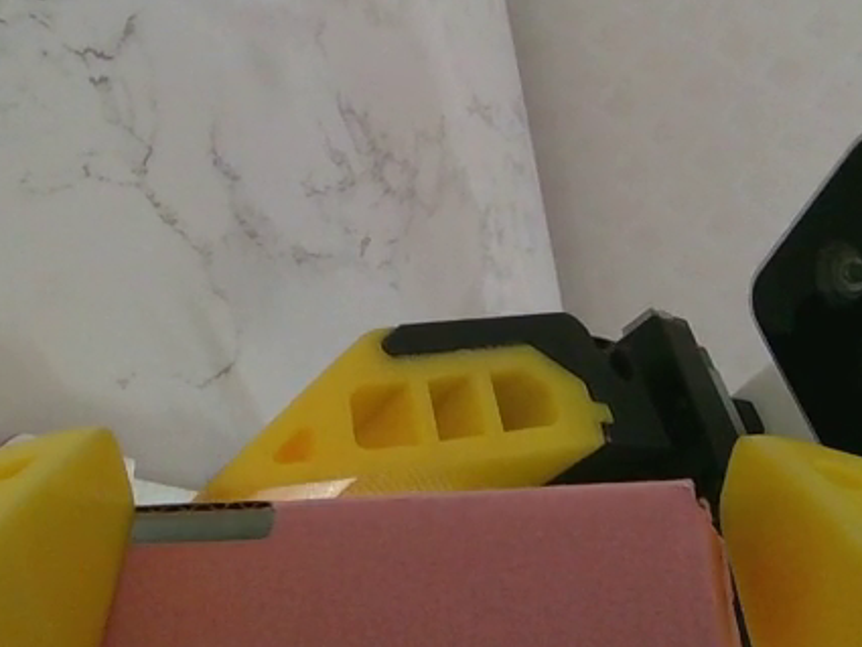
How far back from the lens is the pink box at (420, 607)?
A) 12.1 cm
B) 7.6 cm
C) 4.8 cm
B
